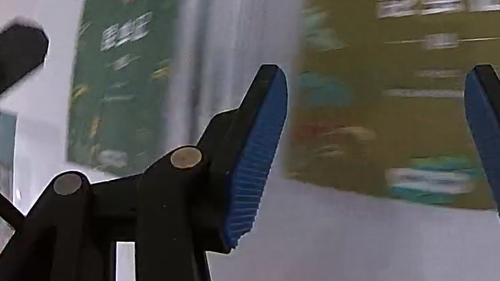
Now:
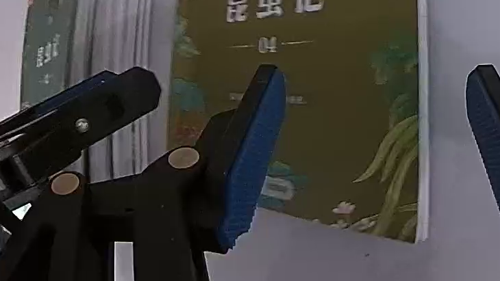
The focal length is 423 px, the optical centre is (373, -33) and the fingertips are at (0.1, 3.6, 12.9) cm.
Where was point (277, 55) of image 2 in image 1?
[455, 50]
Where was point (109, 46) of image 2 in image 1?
[224, 33]
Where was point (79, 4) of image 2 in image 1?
out of view
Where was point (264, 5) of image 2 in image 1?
[431, 2]
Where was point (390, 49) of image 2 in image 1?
out of view
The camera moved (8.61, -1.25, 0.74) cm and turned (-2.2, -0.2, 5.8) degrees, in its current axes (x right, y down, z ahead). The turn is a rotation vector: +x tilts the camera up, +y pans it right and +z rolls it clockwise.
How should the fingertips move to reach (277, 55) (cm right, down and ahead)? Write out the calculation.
Same point in image 1: (455, 50)
Lens distortion: small
Without the rotation = (455, 50) rotated by (2.2, 0.2, -5.8) degrees = (463, 25)
Disparity in x = 463 - 277 = 186 px
Pixels from centre = 463 - 373 = 90 px
Depth = (focal length * move right - pixels from centre * move ahead) / disparity = (423 * 8.61 - 90 * 0.74) / 186 = (3642.03 - 66.6) / 186 = 3575.43 / 186 = 19.2 cm
Right of the camera: about -4.5 cm
Down from the camera: about 4.1 cm
Offset = (right, down, depth) - fingertips = (-4.5, 4.1, 19.2) - (0.1, 3.6, 12.9) = (-4.6, 0.5, 6.3) cm
Would closing now pinch that exact spot? no
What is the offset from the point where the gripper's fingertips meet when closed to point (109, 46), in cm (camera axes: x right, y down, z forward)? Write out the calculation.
Same point in image 1: (224, 33)
Lens distortion: too large to triangulate
Estimated depth: about 23.7 cm
Right of the camera: about -17.4 cm
Down from the camera: about 5.2 cm
Offset = (right, down, depth) - fingertips = (-17.4, 5.2, 23.7) - (0.1, 3.6, 12.9) = (-17.5, 1.6, 10.8) cm
Would closing now pinch that exact spot? no
